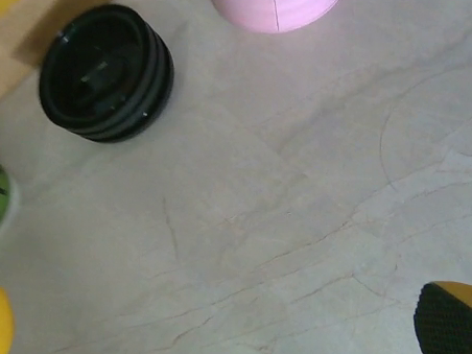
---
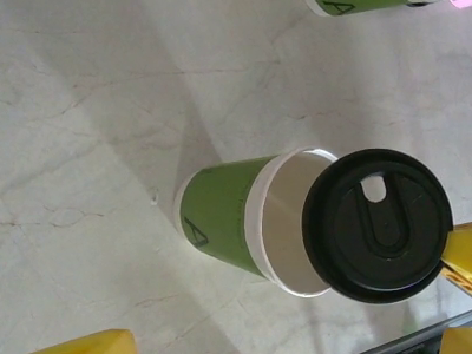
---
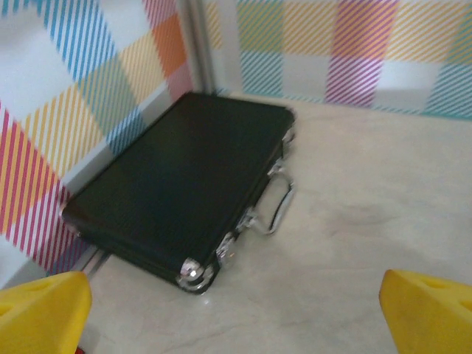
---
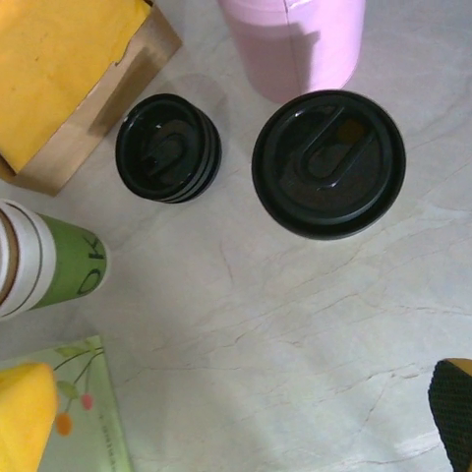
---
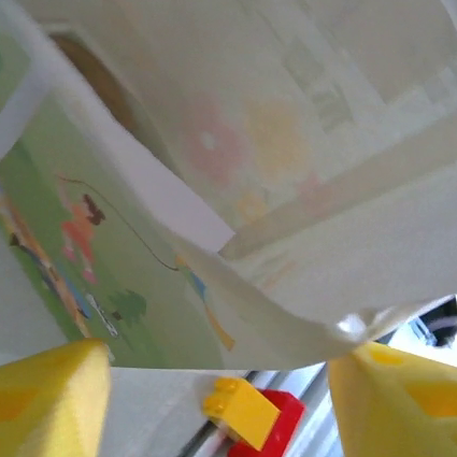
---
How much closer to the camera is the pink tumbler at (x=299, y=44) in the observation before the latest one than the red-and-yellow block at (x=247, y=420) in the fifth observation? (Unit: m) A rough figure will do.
0.04
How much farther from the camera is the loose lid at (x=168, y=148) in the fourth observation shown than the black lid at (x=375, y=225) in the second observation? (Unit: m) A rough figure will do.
0.09
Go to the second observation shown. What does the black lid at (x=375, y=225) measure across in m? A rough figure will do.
0.08
